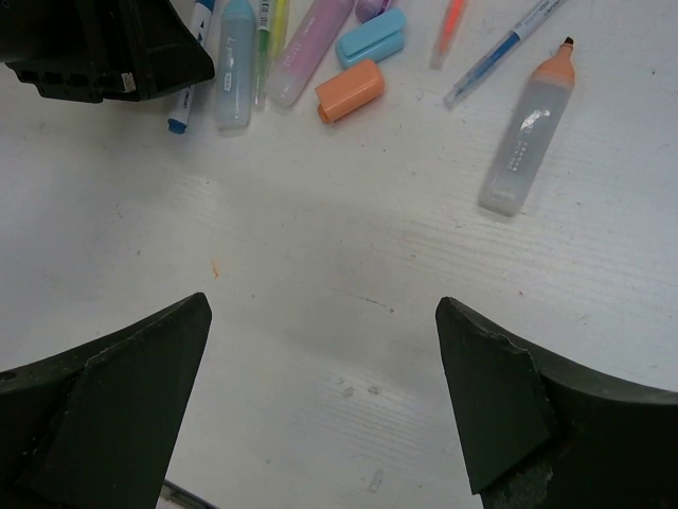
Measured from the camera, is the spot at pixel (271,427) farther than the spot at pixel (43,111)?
no

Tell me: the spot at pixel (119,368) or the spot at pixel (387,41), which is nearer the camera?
the spot at pixel (119,368)

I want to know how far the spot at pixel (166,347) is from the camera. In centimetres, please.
11.6 centimeters

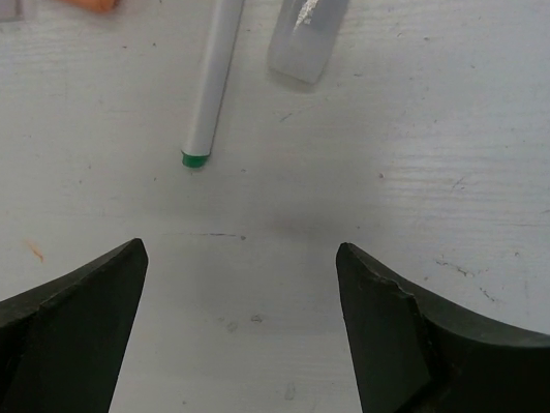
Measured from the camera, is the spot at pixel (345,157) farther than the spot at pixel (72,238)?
no

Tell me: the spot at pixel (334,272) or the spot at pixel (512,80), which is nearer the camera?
the spot at pixel (512,80)

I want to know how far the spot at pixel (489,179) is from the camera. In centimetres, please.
17.9 centimeters

